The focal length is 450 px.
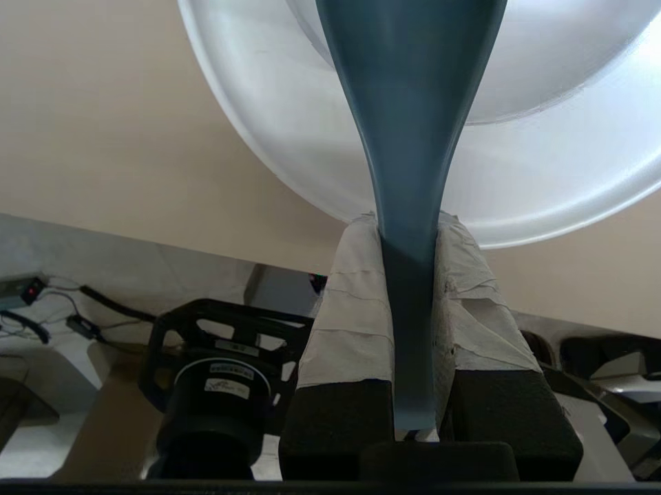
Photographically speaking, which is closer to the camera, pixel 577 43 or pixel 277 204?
pixel 577 43

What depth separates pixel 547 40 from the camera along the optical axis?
189 millimetres

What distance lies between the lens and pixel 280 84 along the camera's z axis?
0.207 m

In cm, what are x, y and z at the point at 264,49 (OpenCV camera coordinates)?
(-2.8, -8.6, 19.7)

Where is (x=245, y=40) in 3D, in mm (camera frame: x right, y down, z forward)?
(-36, -88, 195)

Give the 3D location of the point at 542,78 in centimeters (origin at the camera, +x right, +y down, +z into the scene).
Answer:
(9.7, -7.8, 19.8)

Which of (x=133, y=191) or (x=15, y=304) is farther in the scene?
(x=15, y=304)

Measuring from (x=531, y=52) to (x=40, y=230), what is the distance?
152.9 cm

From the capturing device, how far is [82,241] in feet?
4.642

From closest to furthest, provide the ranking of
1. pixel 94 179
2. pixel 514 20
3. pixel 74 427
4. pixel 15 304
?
pixel 514 20 < pixel 94 179 < pixel 15 304 < pixel 74 427

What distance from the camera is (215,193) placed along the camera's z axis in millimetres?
252

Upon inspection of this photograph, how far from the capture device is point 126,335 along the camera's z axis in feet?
5.257

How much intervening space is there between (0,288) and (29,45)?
5.164 feet

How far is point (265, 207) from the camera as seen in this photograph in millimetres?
256

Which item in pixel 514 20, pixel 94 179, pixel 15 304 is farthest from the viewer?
pixel 15 304

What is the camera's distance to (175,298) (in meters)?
1.548

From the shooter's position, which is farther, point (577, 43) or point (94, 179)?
point (94, 179)

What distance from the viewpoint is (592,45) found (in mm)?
188

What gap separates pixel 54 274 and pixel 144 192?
1.467 m

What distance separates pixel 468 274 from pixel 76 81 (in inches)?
8.12

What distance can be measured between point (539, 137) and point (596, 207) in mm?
52

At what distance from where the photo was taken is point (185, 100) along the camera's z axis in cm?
22.0

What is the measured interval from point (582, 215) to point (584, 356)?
149.4 centimetres
